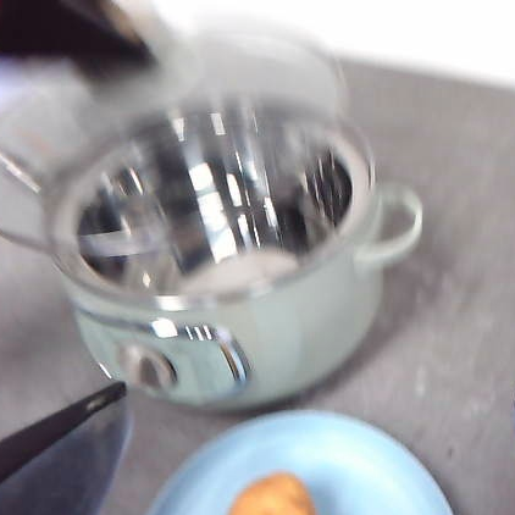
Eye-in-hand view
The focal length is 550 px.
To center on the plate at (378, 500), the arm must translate right.
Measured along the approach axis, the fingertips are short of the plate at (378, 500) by 176 millimetres.
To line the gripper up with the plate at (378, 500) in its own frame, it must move 191 millimetres down.
